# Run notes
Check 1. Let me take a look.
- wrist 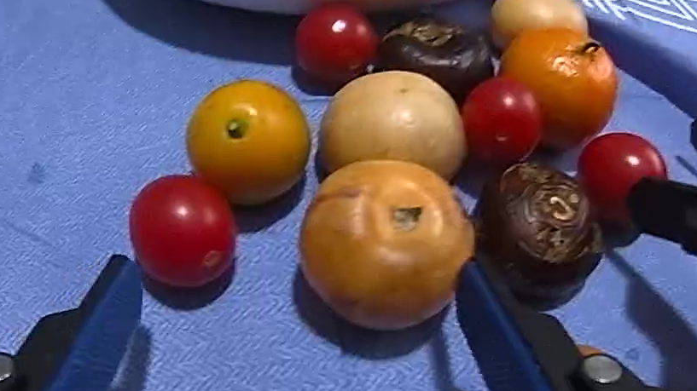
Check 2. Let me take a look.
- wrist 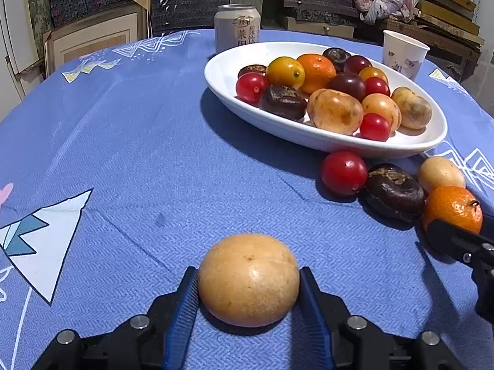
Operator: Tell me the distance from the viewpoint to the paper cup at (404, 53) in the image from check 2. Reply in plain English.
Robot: The paper cup at (404, 53) in the image from check 2 lies at roughly 25.0 centimeters from the camera.
